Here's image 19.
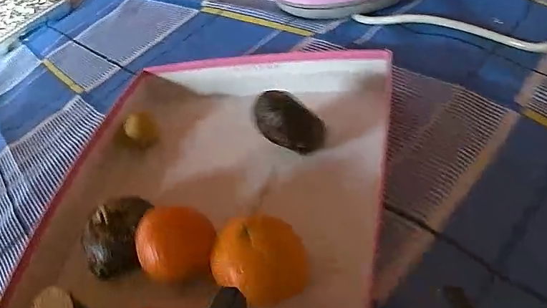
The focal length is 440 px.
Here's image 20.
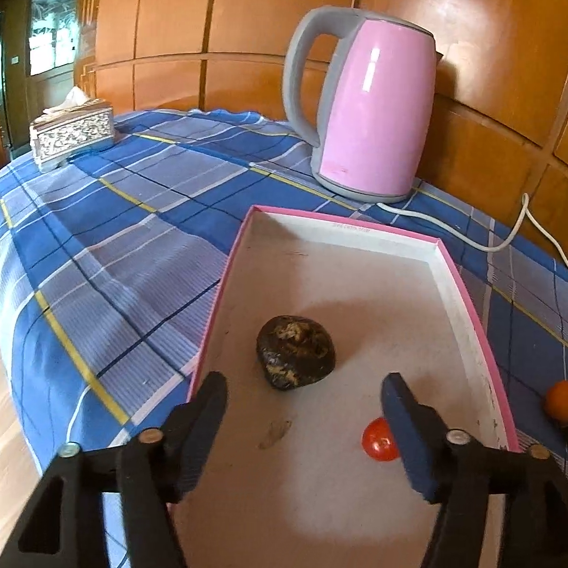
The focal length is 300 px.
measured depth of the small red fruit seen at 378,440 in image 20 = 136 millimeters.
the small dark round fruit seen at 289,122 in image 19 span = 48 millimeters.
